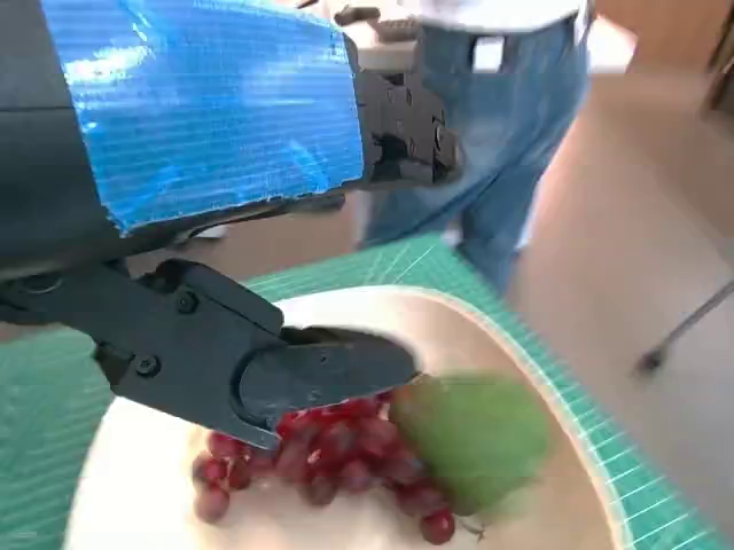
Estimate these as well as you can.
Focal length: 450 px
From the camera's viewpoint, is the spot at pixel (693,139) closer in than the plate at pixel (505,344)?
no

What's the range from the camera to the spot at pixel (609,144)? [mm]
About 2486 mm.

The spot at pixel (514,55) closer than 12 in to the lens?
no

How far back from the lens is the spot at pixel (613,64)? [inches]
Around 40.0 in.

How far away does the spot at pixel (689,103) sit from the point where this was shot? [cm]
Roughly 292.7 cm.

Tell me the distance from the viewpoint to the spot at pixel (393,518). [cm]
24.0 cm.

